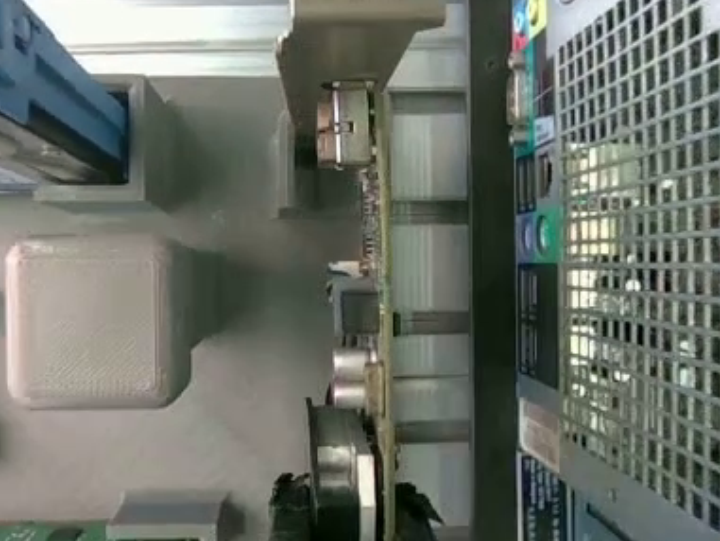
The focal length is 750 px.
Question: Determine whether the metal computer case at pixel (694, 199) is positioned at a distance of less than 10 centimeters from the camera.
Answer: No.

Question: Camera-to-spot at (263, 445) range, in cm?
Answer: 26.5 centimeters.

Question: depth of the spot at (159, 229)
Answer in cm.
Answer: 25.9 centimeters.

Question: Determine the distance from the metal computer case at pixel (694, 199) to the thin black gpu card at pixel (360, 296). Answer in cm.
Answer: 6.8 centimeters.

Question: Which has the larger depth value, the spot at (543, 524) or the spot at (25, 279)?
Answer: The spot at (543, 524).

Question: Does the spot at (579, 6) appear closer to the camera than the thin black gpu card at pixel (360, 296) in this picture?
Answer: No.

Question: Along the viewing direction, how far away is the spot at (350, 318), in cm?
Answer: 15.0 centimeters.

